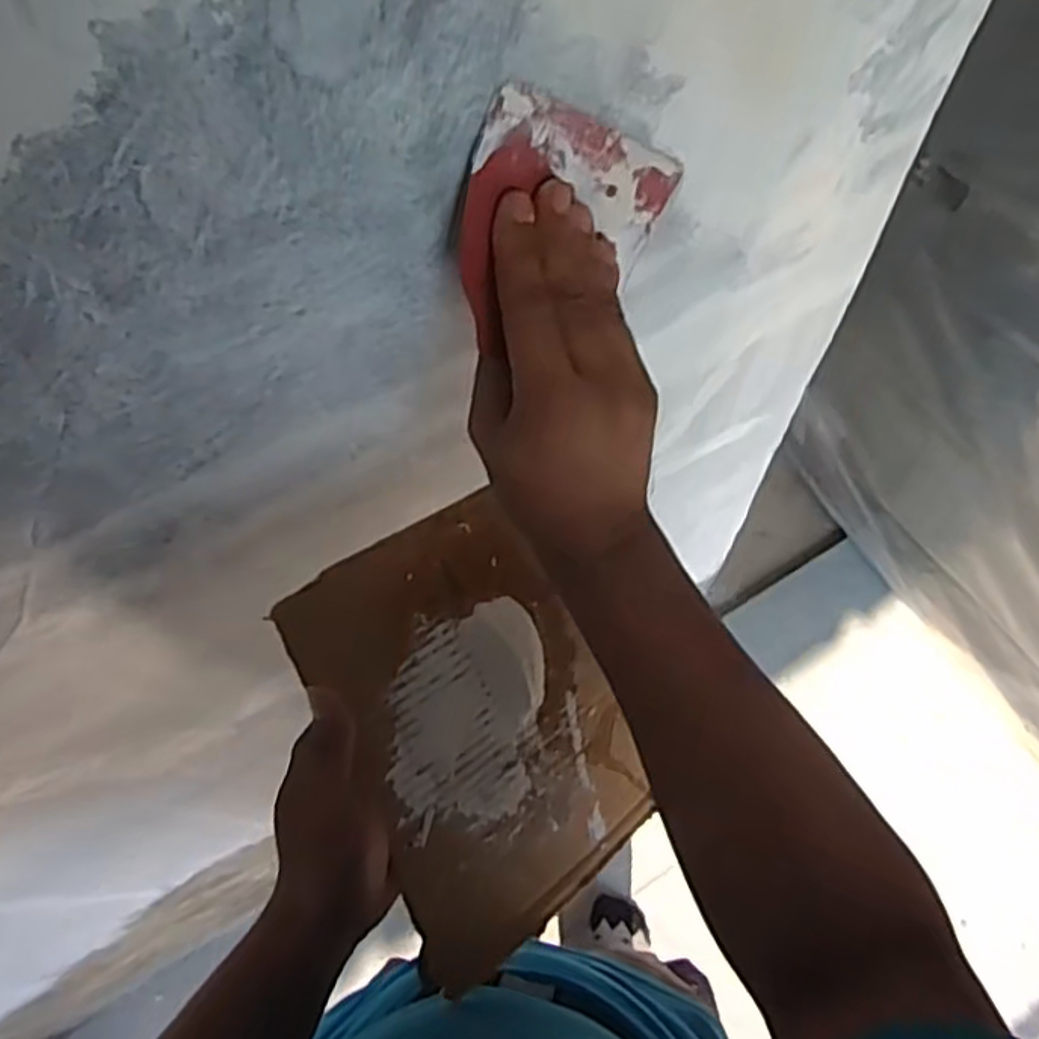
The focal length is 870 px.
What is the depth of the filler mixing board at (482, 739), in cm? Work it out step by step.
Endpoints: (383, 537), (550, 921)
Real span ≈ 23.2 cm
Span in the image = √((550 - 383)² + (921 - 537)²) = 419 px
Distance from the camera = focal length × real span / span in the image = 870 × 23.2 / 419 = 48.2 cm
